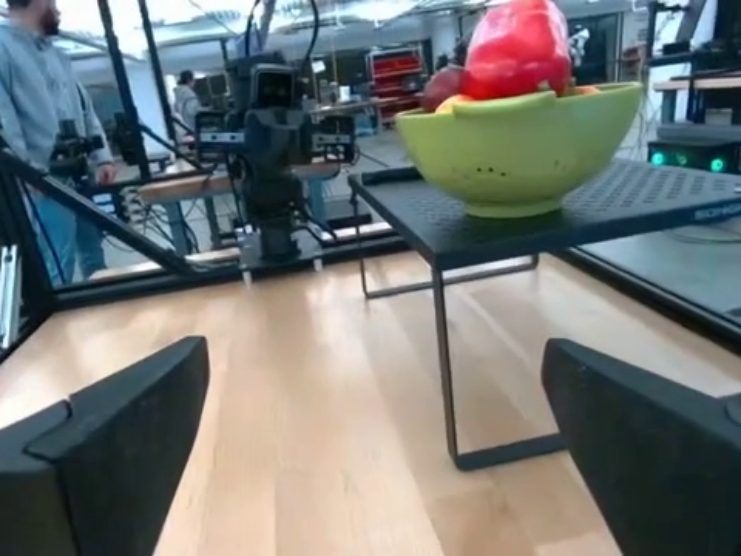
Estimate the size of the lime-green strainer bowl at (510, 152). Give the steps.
Real size ≈ 11.6 cm
Opposite edges: (419, 169), (619, 143)
Apparent size = √((619 − 419)² + (169 − 143)²) = 202 px
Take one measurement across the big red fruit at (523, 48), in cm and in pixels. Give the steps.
Real size ≈ 5.2 cm
Opposite edges: (469, 52), (567, 45)
Apparent size = √((567 − 469)² + (52 − 45)²) = 98 px
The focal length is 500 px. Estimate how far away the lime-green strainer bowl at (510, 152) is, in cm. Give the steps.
Distance = focal length × real size / apparent size = 500 × 11.6 / 202 = 28.7 cm
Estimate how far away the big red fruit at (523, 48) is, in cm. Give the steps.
Distance = focal length × real size / apparent size = 500 × 5.2 / 98 = 26.5 cm
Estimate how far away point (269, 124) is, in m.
0.549
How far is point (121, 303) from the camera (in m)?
0.737
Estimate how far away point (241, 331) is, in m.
0.589
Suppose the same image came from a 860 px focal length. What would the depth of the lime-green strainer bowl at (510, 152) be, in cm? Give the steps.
Distance = focal length × real size / apparent size = 860 × 11.6 / 202 = 49.4 cm
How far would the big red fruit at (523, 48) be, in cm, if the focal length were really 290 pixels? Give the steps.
Distance = focal length × real size / apparent size = 290 × 5.2 / 98 = 15.4 cm
